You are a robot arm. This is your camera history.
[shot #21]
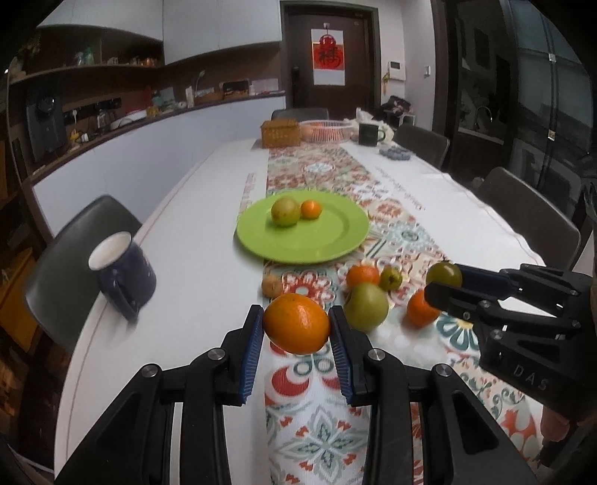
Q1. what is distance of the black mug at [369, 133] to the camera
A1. 83.3 centimeters.

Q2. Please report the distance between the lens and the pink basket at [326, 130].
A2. 86.9 centimeters.

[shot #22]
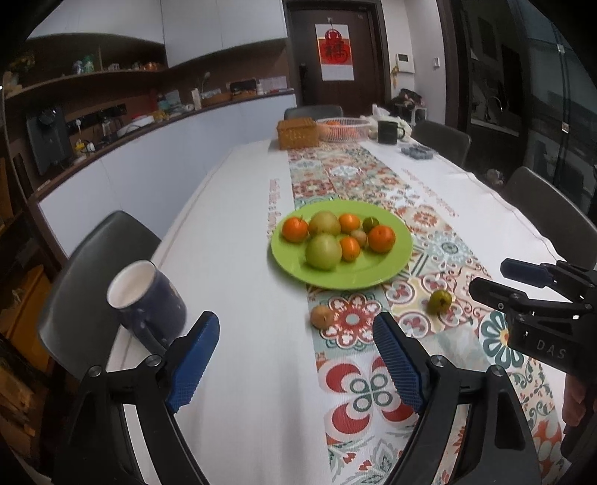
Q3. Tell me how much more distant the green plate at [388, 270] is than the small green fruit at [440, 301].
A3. 5.5 centimeters.

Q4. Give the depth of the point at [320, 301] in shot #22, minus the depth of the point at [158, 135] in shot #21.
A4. -91.6 centimeters.

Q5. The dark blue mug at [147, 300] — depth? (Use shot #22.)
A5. 21.1 centimeters.

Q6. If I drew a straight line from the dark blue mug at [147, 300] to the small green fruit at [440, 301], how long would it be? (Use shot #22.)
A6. 33.3 centimeters.

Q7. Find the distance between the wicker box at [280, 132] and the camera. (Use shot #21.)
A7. 83.6 centimeters.

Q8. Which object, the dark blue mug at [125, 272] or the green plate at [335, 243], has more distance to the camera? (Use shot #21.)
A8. The green plate.

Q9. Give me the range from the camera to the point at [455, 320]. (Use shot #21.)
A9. 22.7 centimeters.

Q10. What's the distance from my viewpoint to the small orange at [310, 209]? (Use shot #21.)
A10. 39.1 centimeters.

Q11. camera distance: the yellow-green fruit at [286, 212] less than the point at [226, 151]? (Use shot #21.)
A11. Yes.

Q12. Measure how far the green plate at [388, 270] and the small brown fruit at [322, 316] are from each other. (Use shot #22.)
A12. 11.2 centimeters.

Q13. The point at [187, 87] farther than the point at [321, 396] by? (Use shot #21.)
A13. 126.5 centimeters.

